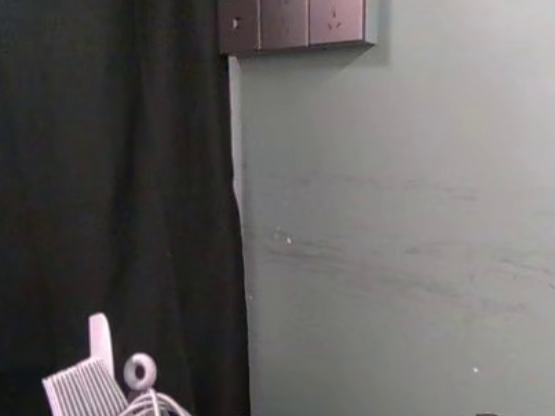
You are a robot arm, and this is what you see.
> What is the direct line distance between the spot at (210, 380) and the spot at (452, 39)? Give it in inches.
About 25.9 inches
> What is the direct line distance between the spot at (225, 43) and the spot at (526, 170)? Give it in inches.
About 19.2 inches
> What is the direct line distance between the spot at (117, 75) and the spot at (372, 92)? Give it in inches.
About 14.6 inches
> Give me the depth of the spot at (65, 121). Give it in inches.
About 31.1 inches
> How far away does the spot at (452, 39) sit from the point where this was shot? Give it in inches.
About 26.5 inches
